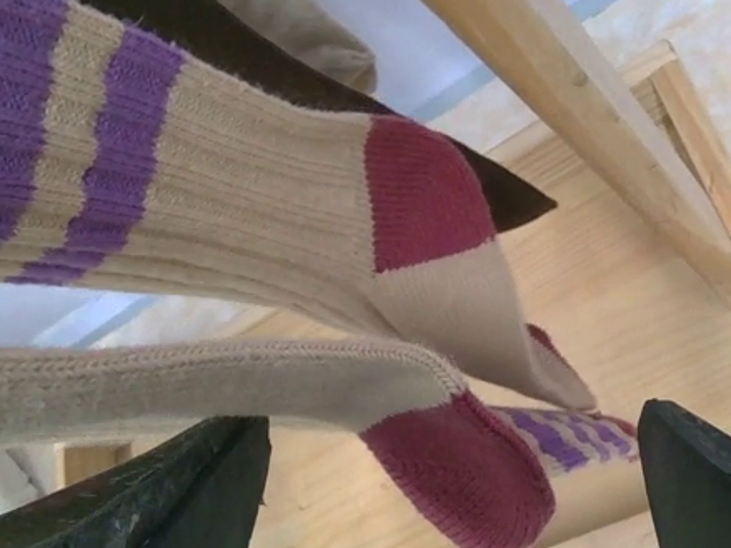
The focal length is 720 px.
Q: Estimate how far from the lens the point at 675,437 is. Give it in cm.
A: around 11.8 centimeters
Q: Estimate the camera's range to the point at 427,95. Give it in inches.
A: around 21.5 inches
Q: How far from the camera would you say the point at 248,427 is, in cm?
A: around 13.7 centimeters
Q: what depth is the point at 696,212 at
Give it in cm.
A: around 24.6 centimeters
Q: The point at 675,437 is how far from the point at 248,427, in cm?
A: around 7.7 centimeters
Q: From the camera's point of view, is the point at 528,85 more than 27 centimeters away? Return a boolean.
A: false
